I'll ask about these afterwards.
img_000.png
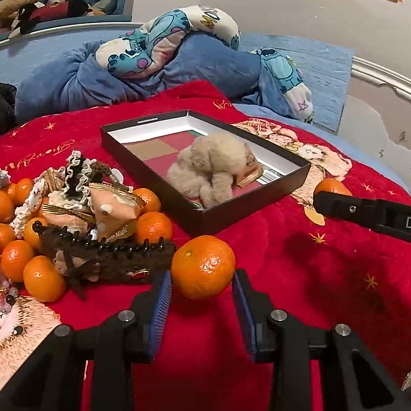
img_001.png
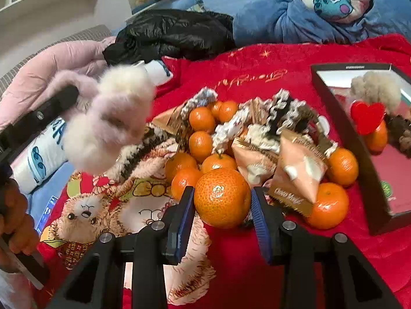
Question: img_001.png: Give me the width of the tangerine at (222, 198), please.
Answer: Looks like 3.6 cm.

